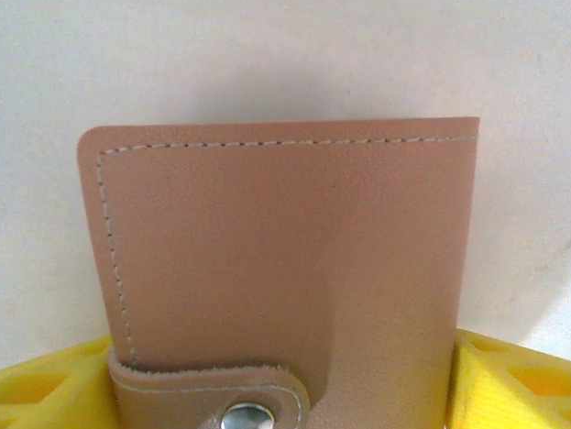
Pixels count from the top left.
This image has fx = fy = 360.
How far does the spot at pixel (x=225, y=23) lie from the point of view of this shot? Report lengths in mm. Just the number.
77
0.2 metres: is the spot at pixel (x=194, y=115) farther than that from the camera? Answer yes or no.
no
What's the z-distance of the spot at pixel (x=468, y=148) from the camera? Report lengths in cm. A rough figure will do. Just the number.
7
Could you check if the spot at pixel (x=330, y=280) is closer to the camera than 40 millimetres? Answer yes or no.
no
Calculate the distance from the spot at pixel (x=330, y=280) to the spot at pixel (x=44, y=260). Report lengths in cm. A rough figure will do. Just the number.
7
